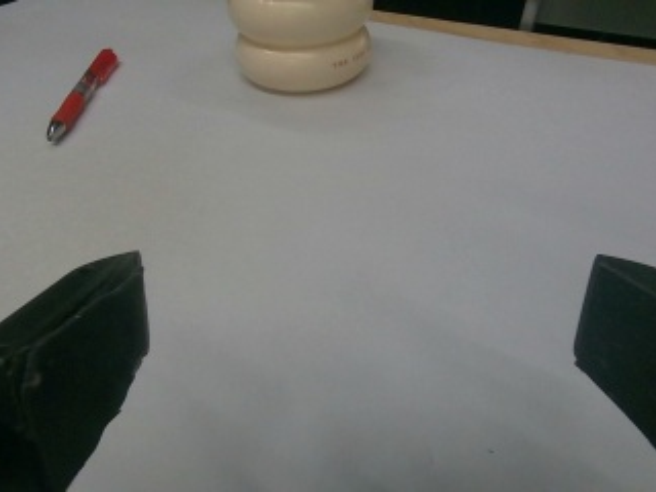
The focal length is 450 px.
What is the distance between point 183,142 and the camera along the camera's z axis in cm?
27.6

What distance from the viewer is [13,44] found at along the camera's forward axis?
0.416 metres

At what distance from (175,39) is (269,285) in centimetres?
32.5

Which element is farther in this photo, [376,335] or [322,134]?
[322,134]

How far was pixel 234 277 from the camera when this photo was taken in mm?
193

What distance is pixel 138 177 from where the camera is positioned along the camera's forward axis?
0.816 ft

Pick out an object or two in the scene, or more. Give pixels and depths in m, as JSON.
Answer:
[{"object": "holder", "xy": [304, 48], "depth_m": 0.296}, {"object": "pen", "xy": [80, 93], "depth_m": 0.311}]

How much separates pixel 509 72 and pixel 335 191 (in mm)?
196

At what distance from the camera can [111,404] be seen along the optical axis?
0.240ft

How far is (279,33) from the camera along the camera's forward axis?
0.288 metres

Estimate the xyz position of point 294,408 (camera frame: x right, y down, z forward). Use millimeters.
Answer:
(-11, 55, 150)

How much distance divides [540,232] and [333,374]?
0.121 m

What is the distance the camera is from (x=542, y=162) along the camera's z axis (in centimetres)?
25.1

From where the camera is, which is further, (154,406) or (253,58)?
(253,58)

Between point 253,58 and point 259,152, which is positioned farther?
point 253,58

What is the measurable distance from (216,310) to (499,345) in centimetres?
11.0

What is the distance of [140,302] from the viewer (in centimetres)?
8.1

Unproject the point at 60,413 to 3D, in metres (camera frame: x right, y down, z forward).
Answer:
(-0.037, 0.023, 0.061)
